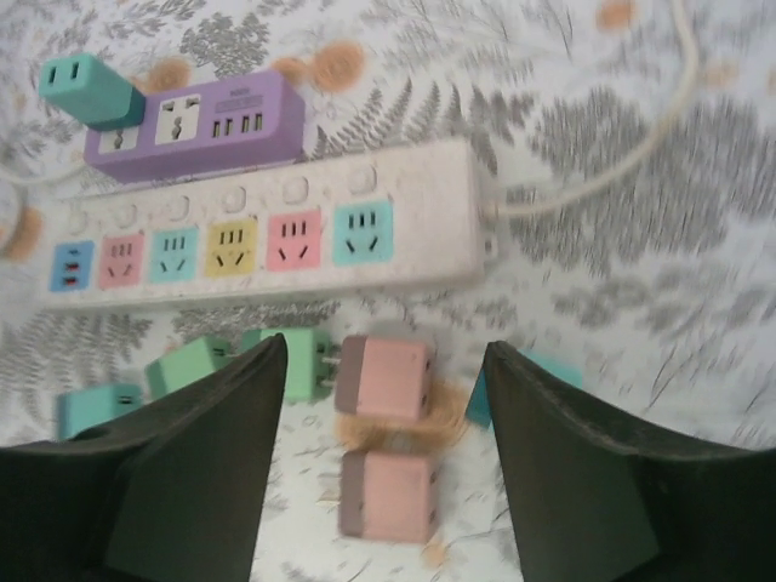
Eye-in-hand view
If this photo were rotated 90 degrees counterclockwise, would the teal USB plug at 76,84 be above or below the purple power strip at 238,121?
below
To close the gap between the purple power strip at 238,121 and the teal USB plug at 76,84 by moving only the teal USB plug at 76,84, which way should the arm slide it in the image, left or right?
right
